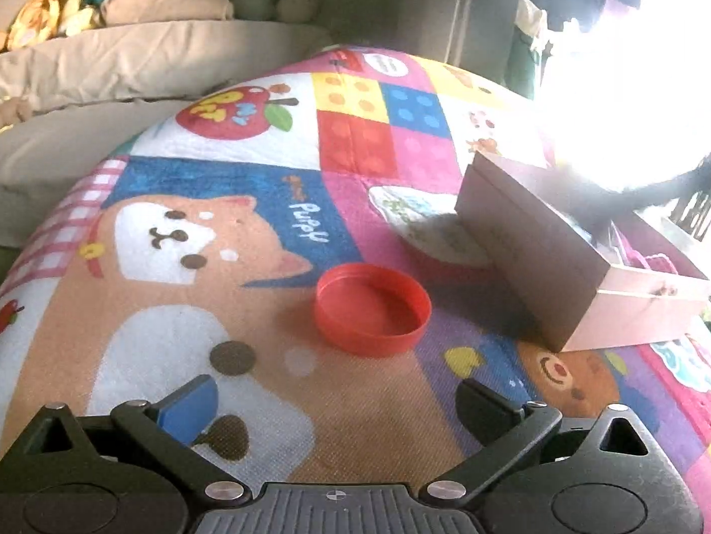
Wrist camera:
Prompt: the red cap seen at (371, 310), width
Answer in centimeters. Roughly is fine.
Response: 6cm

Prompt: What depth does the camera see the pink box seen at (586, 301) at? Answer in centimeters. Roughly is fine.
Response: 19cm

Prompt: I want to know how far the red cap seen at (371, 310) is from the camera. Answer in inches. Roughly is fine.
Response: 8in

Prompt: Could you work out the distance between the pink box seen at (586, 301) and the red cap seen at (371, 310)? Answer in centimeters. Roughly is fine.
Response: 13cm

